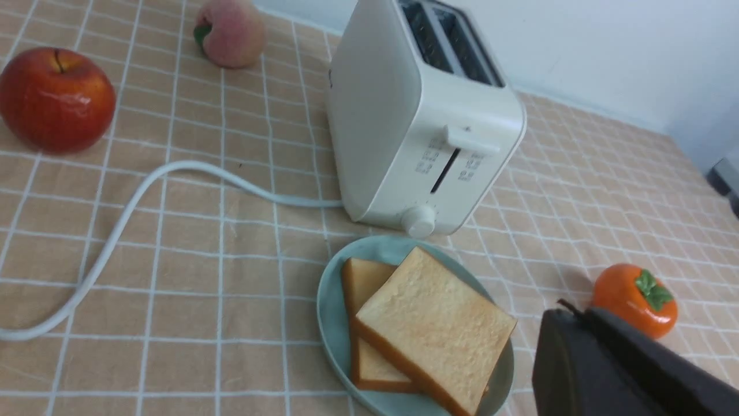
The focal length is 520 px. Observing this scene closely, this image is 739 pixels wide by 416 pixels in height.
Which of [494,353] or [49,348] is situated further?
[494,353]

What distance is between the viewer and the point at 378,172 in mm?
453

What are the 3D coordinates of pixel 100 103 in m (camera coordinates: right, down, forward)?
(-0.209, -0.085, 0.400)

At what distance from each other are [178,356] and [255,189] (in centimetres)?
17.6

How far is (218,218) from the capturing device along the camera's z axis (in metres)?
0.451

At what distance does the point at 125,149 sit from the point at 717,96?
107.8 centimetres

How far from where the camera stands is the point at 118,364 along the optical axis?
33.3cm

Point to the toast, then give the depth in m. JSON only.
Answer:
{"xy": [433, 330], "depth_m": 0.413}

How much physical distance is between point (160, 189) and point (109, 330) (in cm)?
13.8

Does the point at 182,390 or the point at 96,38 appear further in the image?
the point at 96,38

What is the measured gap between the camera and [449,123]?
424mm

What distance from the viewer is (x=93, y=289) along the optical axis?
0.358m

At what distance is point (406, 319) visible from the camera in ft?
1.339

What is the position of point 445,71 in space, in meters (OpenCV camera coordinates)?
(0.063, -0.127, 0.460)

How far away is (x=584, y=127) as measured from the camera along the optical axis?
37.55 inches

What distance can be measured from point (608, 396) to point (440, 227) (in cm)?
43.8

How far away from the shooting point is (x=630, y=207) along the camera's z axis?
815 millimetres

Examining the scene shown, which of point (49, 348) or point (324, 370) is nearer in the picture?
point (49, 348)
